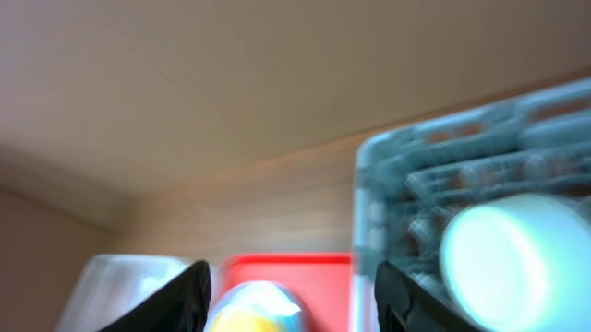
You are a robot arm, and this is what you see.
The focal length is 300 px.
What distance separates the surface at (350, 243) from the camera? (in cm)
43.1cm
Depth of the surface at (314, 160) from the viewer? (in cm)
55.3cm
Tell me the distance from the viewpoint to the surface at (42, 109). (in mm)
577mm
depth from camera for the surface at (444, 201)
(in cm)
36.5cm
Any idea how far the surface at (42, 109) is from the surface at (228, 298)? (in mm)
509mm
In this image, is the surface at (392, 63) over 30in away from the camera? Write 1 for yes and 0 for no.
0
